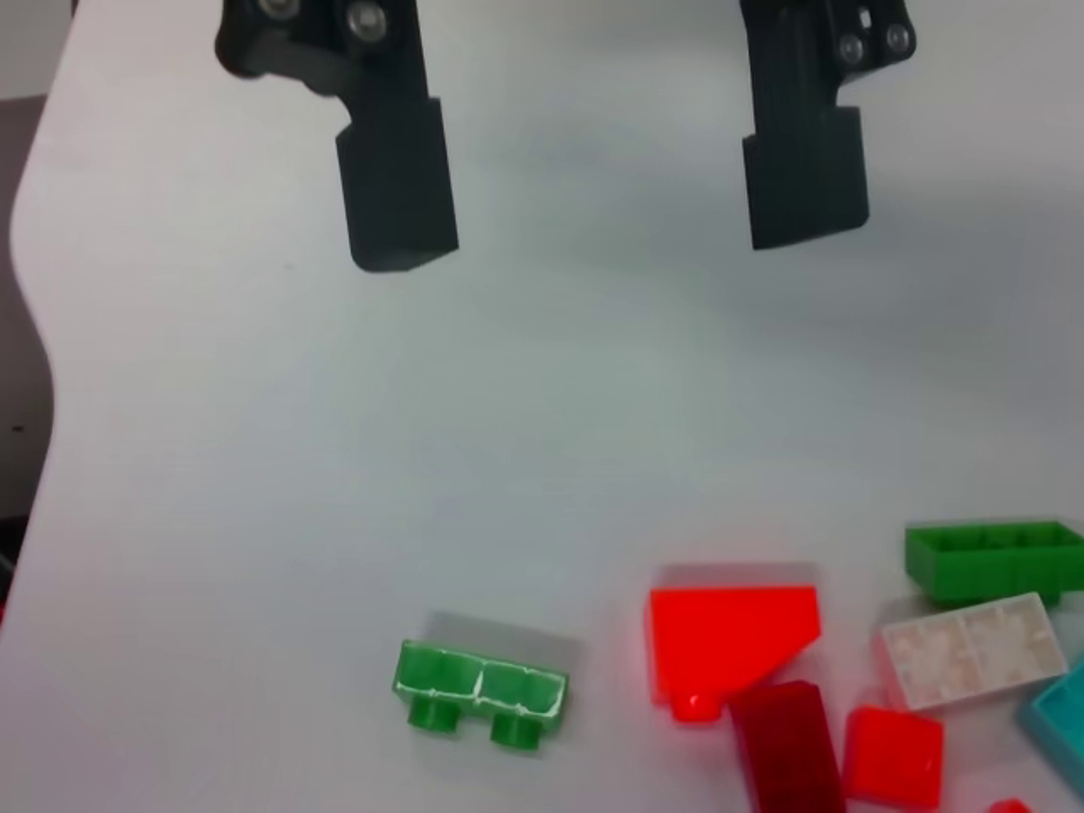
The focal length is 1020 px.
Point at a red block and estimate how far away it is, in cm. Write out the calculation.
Pixel: (717, 639)
Endpoints: (649, 656), (795, 653)
Size in pixels = √((795 - 649)² + (656 - 653)²) = 146 px
True size ≈ 2.8 cm
Distance from the camera = focal length · true size / size in pixels = 1020 · 2.8 / 146 = 19.6 cm
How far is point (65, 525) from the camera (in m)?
0.214
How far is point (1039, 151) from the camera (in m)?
0.253
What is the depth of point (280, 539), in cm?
21.3
